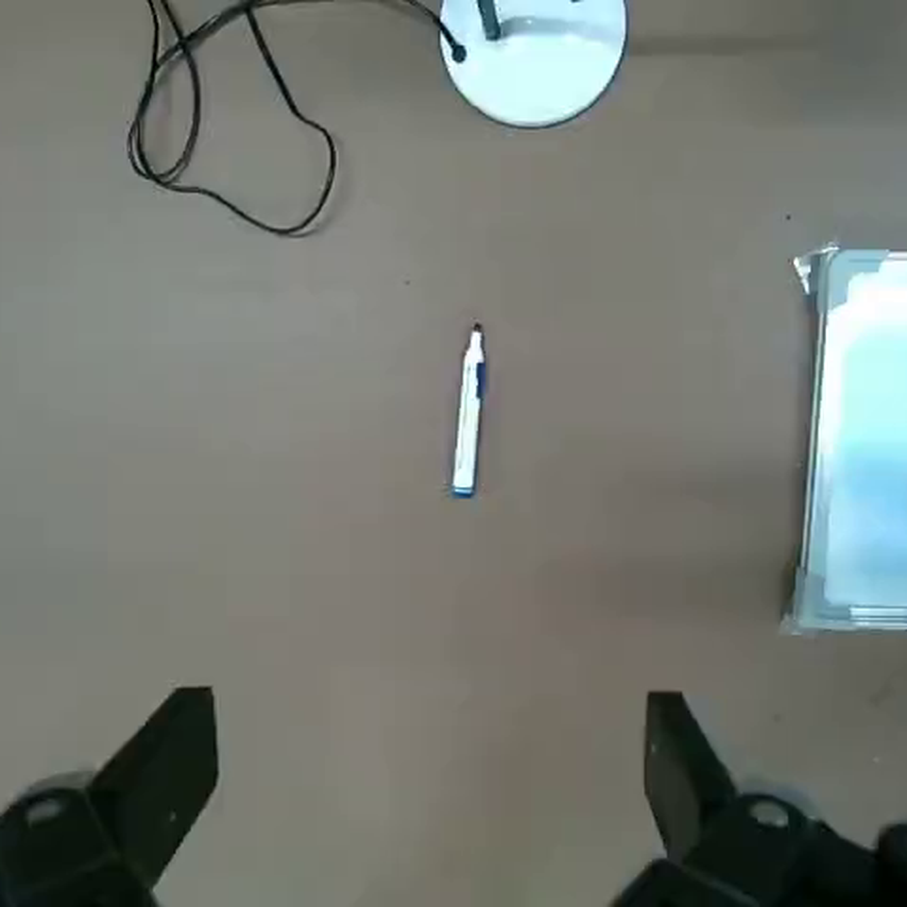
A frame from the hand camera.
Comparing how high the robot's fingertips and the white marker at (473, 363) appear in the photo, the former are lower.
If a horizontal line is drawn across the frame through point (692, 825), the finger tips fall above it.
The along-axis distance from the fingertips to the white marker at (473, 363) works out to 17.1 in.
